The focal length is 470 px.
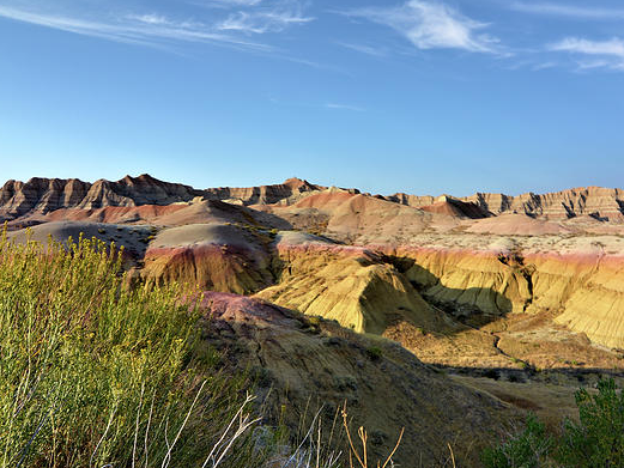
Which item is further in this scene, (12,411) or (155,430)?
(155,430)

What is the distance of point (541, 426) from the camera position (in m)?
10.7

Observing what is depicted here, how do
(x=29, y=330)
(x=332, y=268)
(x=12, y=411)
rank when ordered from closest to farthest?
(x=12, y=411), (x=29, y=330), (x=332, y=268)

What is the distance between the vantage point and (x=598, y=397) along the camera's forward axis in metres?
10.7

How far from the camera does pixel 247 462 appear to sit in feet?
13.9

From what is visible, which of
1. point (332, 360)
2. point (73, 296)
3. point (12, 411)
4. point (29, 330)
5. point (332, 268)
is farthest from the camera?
point (332, 268)

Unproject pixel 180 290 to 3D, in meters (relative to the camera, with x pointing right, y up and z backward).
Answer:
(-1.77, -0.78, -6.51)

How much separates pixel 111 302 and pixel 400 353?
17.1 meters

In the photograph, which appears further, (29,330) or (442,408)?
(442,408)

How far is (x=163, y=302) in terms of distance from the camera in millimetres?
5589

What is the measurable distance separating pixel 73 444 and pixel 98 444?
1.36 ft

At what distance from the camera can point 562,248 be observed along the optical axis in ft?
179

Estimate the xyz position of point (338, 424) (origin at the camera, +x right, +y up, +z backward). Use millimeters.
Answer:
(788, -5474, -13375)

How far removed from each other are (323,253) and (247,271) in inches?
365

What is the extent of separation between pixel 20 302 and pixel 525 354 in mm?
41822

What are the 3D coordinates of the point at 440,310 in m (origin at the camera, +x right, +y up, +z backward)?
(13.73, -8.25, -49.12)

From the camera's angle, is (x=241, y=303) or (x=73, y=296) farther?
(x=241, y=303)

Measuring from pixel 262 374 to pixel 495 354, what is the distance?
30.2m

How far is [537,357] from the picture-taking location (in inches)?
1492

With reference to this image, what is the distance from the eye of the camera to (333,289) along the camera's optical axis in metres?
44.9

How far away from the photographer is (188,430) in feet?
13.3

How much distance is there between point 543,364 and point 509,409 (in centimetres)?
1875

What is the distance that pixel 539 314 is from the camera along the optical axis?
157 ft
